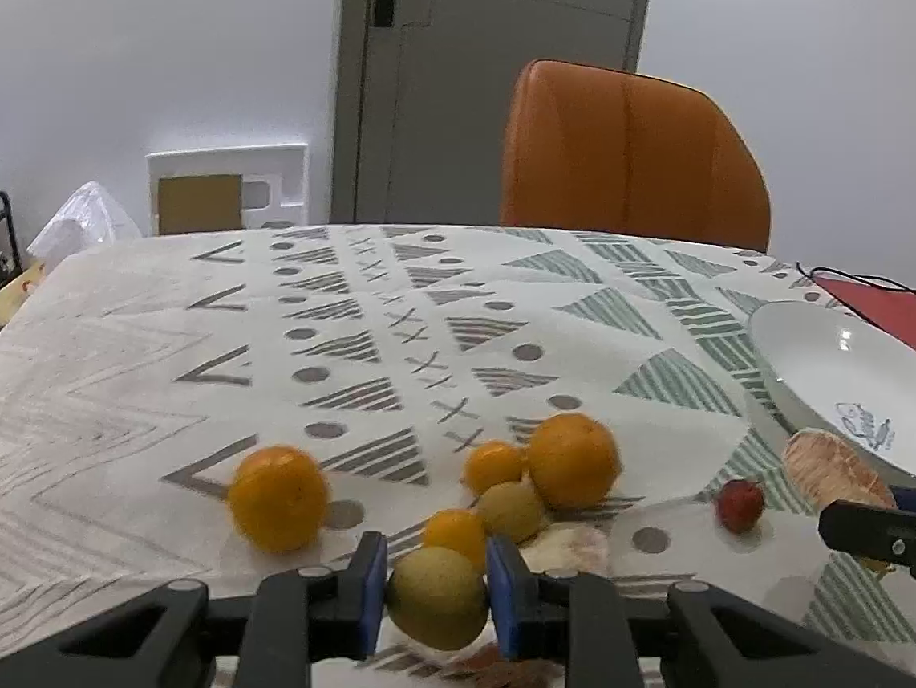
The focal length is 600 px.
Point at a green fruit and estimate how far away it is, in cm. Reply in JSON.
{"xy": [512, 510], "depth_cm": 22.9}
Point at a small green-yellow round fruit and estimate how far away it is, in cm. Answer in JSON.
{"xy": [437, 598], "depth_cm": 12.8}
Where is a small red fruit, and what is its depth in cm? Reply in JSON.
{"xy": [740, 504], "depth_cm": 24.5}
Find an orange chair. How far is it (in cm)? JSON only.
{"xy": [632, 159], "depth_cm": 80.8}
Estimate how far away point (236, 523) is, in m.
0.212
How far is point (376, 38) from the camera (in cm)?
140.0
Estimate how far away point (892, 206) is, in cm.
82.1
